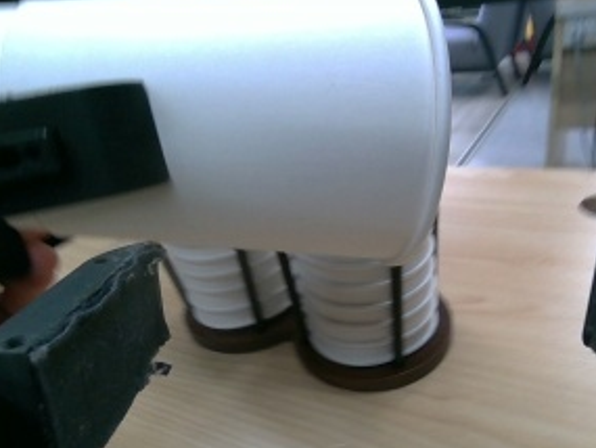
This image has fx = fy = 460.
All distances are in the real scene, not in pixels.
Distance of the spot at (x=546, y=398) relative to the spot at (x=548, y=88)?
339.1 centimeters.
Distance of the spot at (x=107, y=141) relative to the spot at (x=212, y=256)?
21.3 centimeters.
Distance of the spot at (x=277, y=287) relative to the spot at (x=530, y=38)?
386.5 centimeters.
